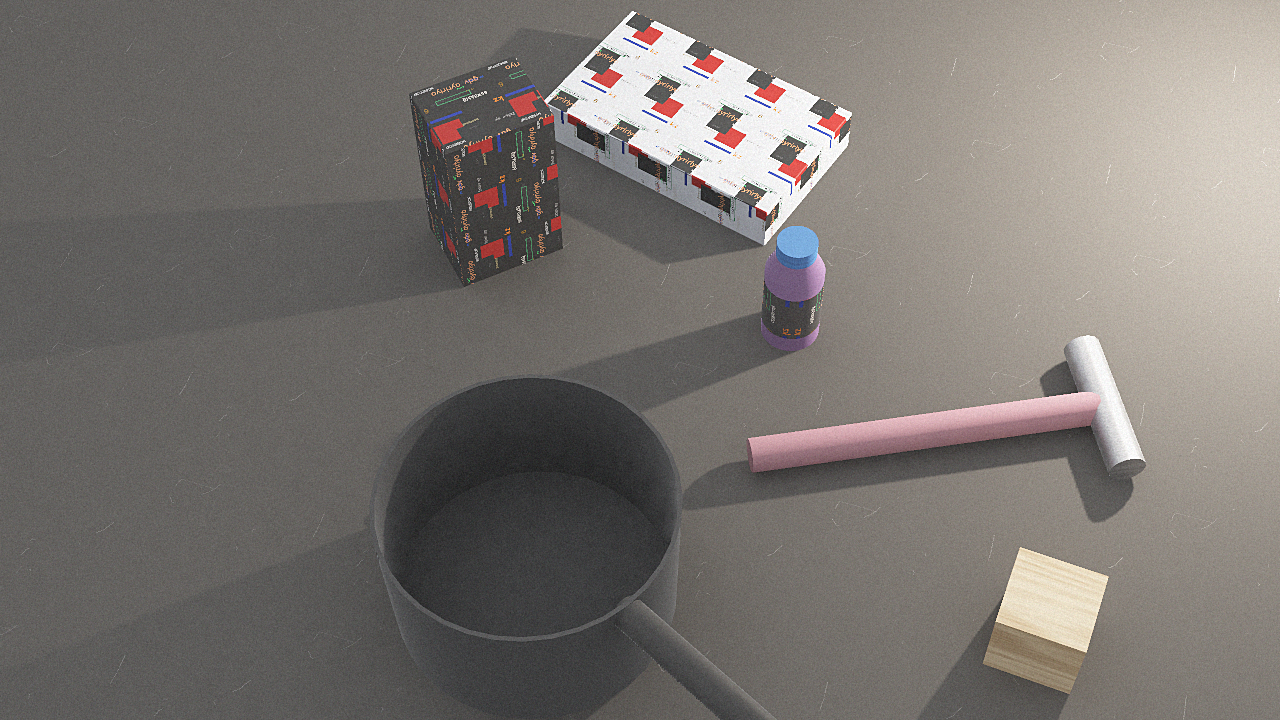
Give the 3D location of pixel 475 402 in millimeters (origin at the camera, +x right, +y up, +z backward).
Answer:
(-111, -29, -1228)

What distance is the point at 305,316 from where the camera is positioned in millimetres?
1398

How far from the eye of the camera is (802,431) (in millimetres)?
1303

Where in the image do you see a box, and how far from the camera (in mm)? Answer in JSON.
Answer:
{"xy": [698, 126], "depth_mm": 1458}

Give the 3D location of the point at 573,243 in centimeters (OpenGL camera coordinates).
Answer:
(-5.3, 9.2, -143.9)

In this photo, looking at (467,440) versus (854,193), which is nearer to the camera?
(467,440)

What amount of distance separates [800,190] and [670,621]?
395mm

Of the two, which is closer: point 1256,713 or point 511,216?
point 1256,713

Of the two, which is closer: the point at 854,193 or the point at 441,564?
the point at 441,564

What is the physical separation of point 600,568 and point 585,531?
32 millimetres

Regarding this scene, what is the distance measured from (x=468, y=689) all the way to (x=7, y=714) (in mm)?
308

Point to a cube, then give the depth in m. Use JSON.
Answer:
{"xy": [1045, 620], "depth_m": 1.171}

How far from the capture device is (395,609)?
1.183m

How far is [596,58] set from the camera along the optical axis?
1.505 meters

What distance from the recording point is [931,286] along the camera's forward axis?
1.410 m

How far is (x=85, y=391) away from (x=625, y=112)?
0.472 m

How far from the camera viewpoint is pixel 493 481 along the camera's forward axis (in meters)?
1.303

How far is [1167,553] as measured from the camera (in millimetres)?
1267

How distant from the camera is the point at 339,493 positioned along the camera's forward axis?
4.276 feet
